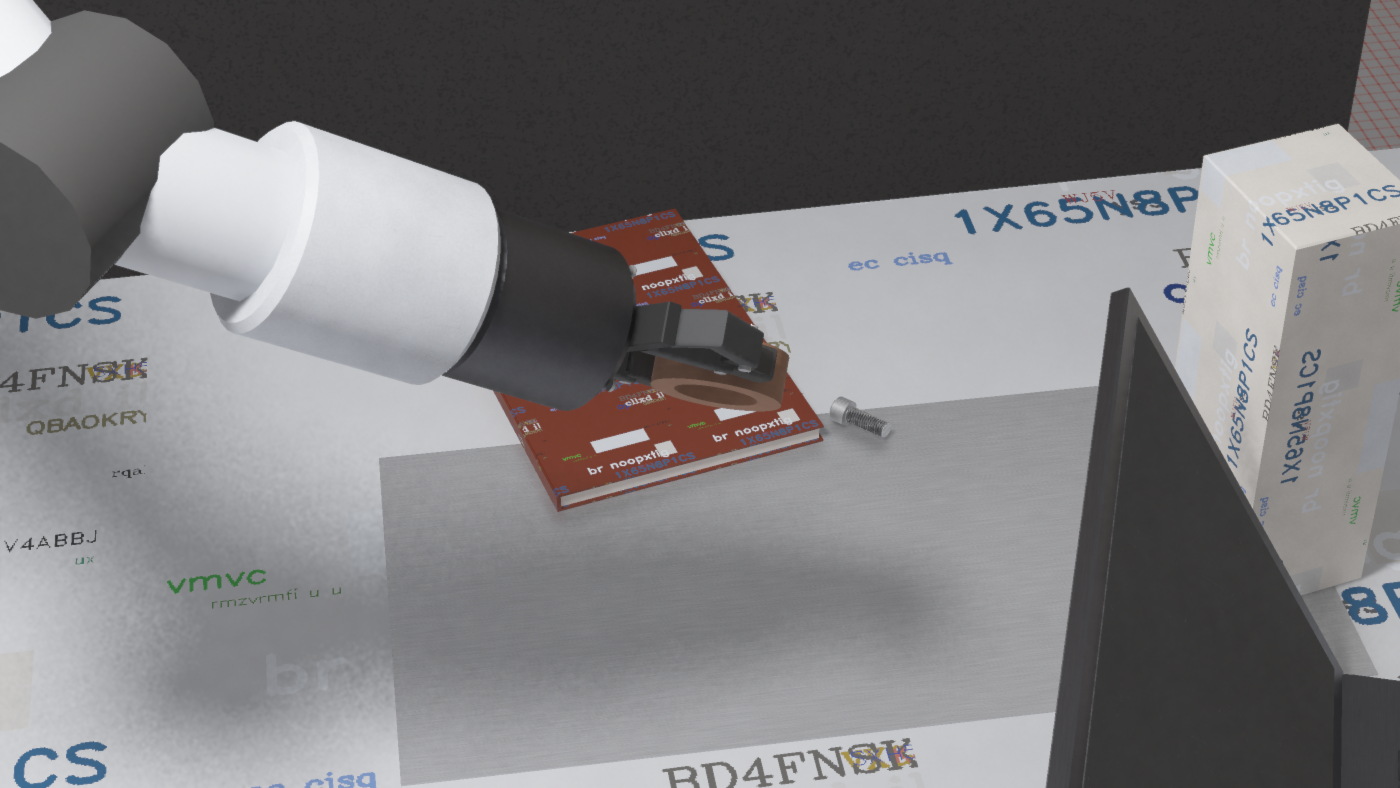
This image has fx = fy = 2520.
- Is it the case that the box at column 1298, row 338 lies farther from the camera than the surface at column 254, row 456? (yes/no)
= no
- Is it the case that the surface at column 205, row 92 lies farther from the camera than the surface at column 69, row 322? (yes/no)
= yes
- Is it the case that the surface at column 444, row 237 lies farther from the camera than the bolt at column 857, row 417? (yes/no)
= no
